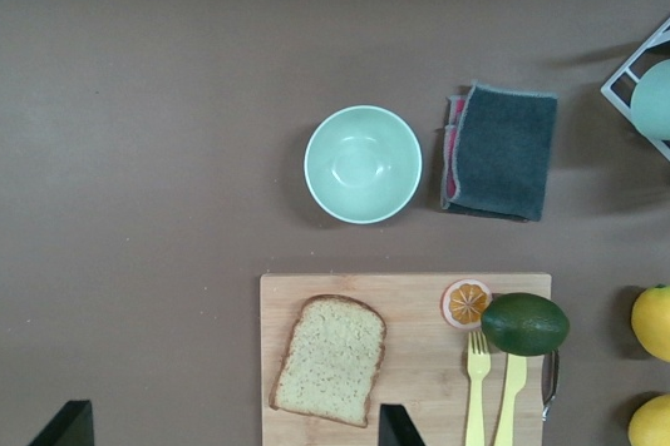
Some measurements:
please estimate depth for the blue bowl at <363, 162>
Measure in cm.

It's roughly 53.8 centimetres from the lens.

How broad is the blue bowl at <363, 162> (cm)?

My estimate is 11.9 centimetres.

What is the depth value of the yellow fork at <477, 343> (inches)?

Estimated at 21.7 inches.

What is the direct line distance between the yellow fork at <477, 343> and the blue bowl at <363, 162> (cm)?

Roughly 24.5 centimetres in a straight line.

